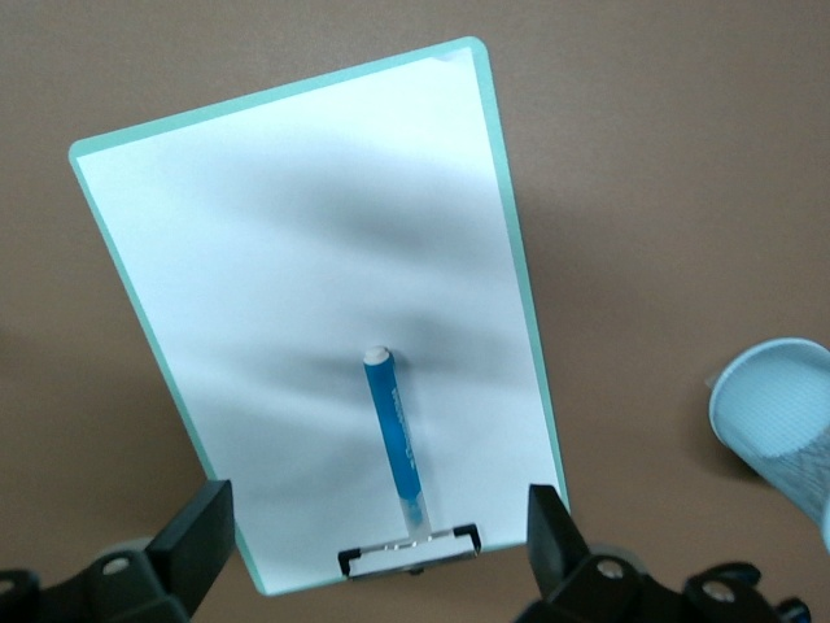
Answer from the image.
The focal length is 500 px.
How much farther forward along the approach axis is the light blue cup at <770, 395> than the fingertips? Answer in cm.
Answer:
13.2 cm
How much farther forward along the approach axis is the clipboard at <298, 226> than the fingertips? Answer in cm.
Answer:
12.2 cm
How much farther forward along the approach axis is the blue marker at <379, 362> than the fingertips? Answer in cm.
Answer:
12.4 cm
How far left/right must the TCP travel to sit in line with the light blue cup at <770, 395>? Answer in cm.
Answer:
22.3 cm to the right
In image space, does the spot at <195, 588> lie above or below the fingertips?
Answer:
below
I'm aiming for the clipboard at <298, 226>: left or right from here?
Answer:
left
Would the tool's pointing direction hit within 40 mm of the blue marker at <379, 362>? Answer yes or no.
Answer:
yes
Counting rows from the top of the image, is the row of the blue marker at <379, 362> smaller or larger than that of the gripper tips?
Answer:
smaller
